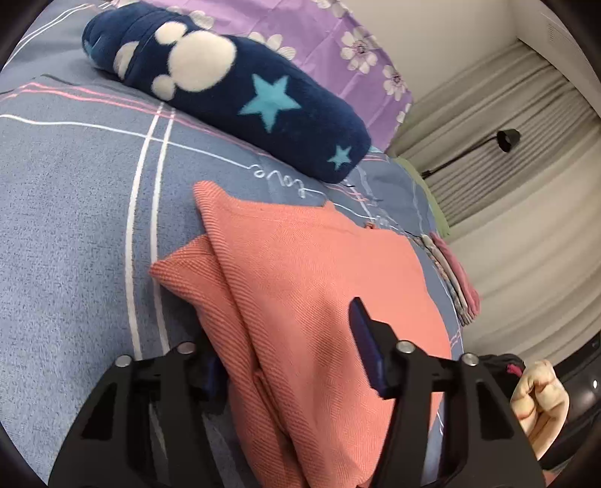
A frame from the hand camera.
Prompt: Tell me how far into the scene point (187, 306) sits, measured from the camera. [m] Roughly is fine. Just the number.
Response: 0.10

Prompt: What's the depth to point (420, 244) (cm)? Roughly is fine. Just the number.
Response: 68

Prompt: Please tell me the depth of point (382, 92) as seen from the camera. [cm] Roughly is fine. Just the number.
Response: 97

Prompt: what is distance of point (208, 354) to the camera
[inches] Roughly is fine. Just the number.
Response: 3

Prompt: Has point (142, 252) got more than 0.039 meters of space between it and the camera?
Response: Yep

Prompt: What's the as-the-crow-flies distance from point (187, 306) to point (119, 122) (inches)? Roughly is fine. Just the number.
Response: 5

